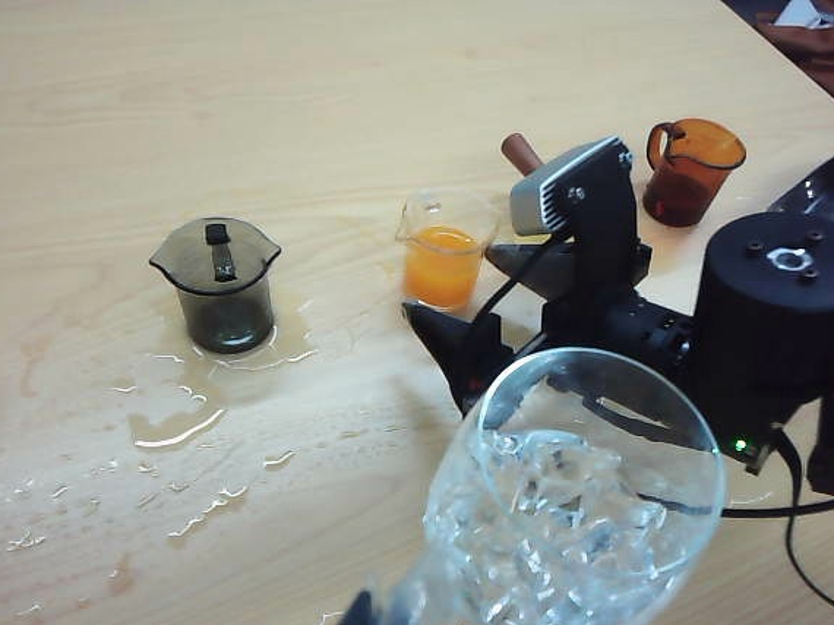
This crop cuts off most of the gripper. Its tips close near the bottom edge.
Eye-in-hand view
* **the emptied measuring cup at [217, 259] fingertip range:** 13.4 in
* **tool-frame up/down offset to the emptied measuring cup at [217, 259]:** down by 2.5 in
